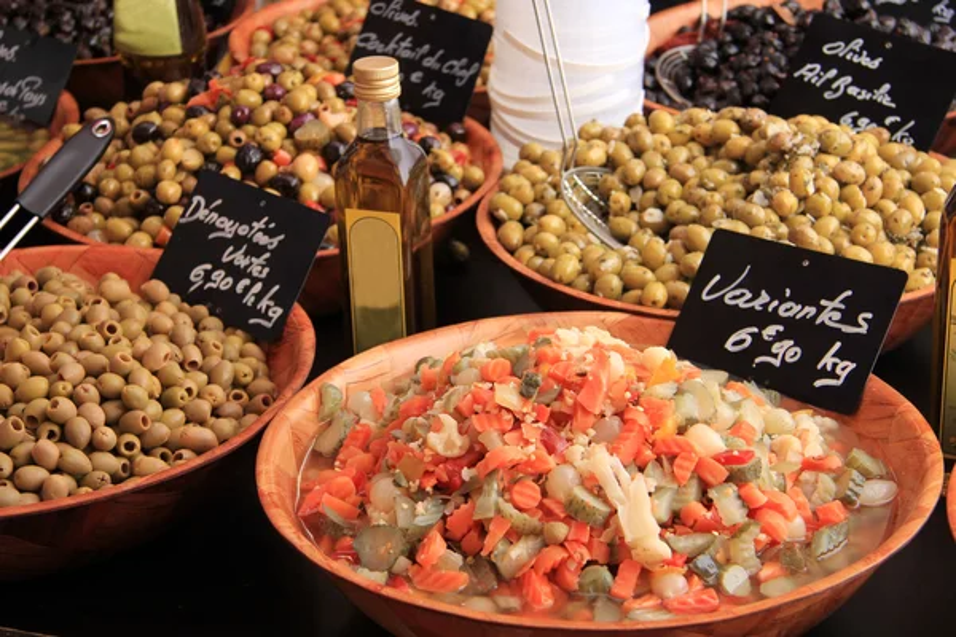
What would you say the width of the glass bottle at pixel (383, 215) is? Report lengths in m.
Around 0.07 meters.
Which is closer to where the photo was taken from, the glass bottle at pixel (383, 215) or the chopped vegetable salad?
The chopped vegetable salad.
Length of the bowl of green olives at pixel (249, 150)? Report lengths in m.
Around 0.42 meters.
